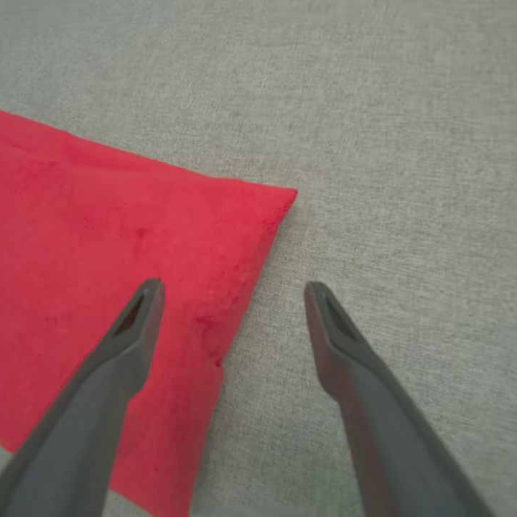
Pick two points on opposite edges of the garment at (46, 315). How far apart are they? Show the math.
Actual span ≈ 15.9 cm
Edge pixels: (2, 445), (104, 146)
Span in pixels = √((104 - 2)² + (445 - 146)²) = 316 px
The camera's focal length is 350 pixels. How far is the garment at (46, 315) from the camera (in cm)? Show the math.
Distance from the camera = focal length · actual span / span in pixels = 350 · 15.9 / 316 = 17.6 cm
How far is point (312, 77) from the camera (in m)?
0.200
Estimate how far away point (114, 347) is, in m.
0.078
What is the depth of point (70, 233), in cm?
17.2
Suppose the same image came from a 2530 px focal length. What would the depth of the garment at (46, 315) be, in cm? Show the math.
Distance from the camera = focal length · actual span / span in pixels = 2530 · 15.9 / 316 = 127.3 cm
